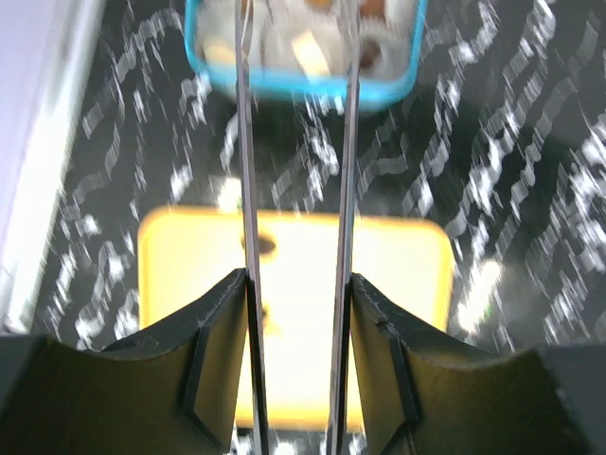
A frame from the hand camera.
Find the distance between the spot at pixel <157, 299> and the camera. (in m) 0.375 m
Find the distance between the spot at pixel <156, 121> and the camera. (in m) 0.350 m
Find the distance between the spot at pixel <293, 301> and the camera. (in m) 0.378 m
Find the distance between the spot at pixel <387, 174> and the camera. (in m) 0.360 m
